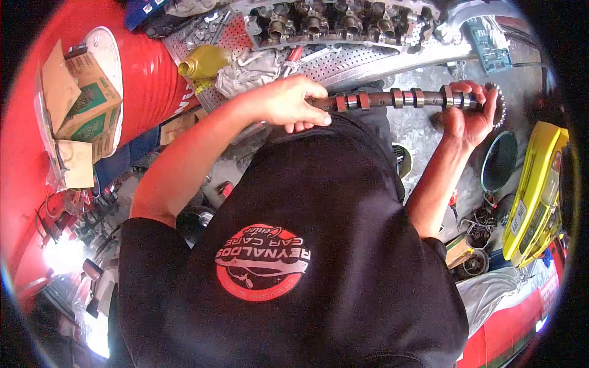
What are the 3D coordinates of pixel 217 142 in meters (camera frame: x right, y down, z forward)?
(-0.091, -0.064, 0.234)

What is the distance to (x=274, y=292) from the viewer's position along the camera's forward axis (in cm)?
12.4

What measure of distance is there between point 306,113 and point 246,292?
0.216 metres

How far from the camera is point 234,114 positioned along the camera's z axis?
215 mm

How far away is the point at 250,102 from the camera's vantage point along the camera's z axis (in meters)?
0.214

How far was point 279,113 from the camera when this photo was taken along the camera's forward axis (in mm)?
229

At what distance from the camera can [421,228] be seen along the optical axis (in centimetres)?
27.6

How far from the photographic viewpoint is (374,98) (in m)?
0.225

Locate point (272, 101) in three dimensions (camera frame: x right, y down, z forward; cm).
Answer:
(-1.7, -11.3, 22.1)

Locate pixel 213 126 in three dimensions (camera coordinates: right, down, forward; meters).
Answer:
(-0.091, -0.080, 0.216)

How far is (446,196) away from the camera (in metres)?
0.237

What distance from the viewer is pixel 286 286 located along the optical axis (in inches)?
5.02

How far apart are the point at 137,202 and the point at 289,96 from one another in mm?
258

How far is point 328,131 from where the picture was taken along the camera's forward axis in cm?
29.1
